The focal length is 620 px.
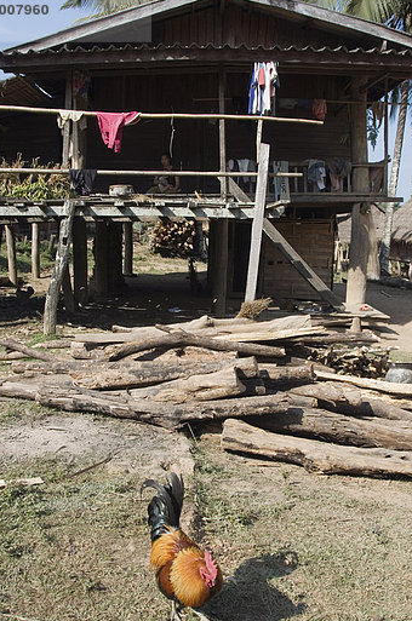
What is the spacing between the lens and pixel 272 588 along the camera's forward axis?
4382mm

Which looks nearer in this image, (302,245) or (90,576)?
(90,576)

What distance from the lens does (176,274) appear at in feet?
91.3

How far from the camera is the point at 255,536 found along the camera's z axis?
5032 millimetres

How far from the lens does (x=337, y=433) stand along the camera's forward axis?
6.88 metres

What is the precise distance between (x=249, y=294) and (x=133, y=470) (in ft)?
20.1

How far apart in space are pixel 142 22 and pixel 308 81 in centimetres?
447

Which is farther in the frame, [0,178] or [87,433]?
[0,178]

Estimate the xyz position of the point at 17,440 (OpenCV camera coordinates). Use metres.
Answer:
(-2.00, 1.38, 6.56)

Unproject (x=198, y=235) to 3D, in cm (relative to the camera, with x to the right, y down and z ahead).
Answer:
(-35, -337, 2783)

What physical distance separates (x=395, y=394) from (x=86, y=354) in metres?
4.02

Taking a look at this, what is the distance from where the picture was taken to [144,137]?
1685 cm

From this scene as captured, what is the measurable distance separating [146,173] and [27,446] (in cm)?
683

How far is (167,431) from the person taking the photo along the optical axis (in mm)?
7069

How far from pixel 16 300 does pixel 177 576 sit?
44.2 feet

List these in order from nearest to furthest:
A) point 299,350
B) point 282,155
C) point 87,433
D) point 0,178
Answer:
point 87,433, point 299,350, point 0,178, point 282,155

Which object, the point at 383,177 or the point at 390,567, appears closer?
the point at 390,567

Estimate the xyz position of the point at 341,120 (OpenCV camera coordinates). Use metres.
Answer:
(3.66, -5.15, 16.79)

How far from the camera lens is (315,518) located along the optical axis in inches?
214

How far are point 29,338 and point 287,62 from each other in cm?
790

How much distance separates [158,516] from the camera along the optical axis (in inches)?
170

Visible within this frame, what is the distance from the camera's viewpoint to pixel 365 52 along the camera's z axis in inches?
518

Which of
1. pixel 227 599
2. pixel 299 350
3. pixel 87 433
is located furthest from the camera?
pixel 299 350
